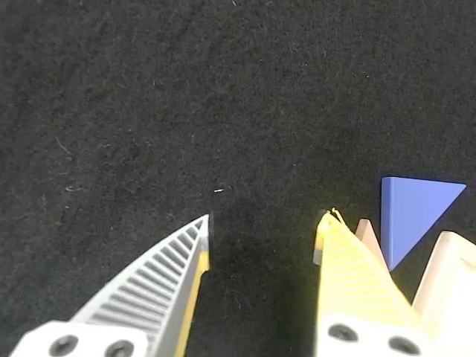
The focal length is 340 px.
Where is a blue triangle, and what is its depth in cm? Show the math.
Location: (413, 207)
Edge pixels: (381, 187), (429, 229)
Size in the image = sqrt((429 - 381)^2 + (229 - 187)^2) = 64 px
Real size: about 3.2 cm
Depth = focal length * real size / size in the image = 340 * 3.2 / 64 = 17.0 cm
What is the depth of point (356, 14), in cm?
18.3
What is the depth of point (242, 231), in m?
0.158
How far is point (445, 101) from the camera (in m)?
0.191
